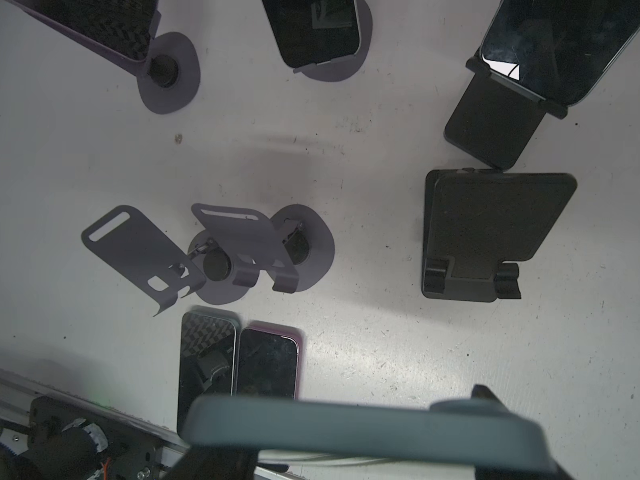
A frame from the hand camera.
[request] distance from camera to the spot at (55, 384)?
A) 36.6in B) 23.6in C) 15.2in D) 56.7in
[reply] C
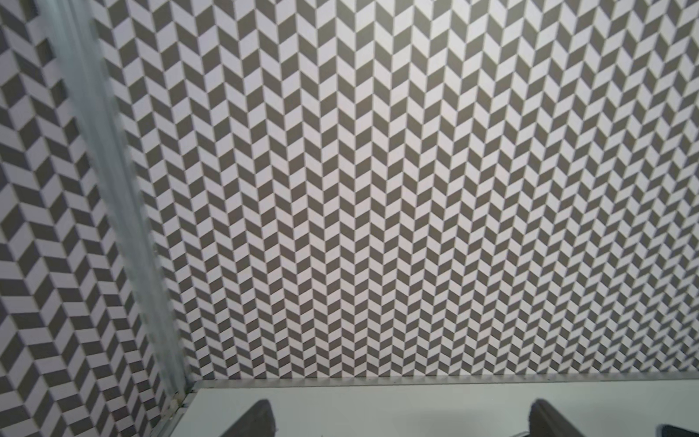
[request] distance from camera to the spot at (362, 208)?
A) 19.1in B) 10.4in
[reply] A
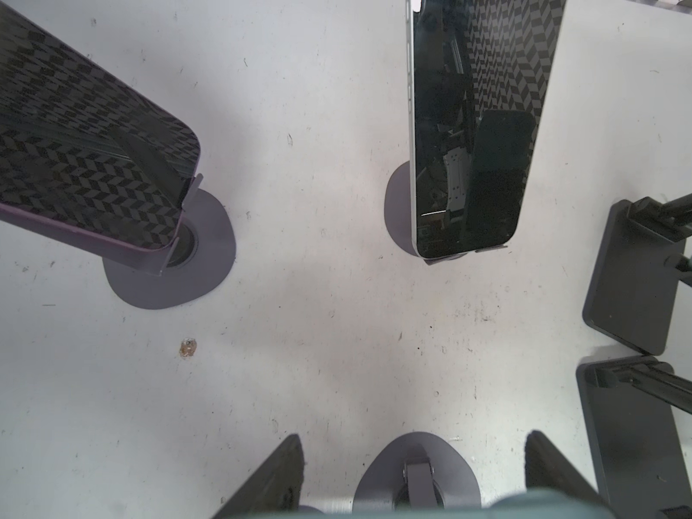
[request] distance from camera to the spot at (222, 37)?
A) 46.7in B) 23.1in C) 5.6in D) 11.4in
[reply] D
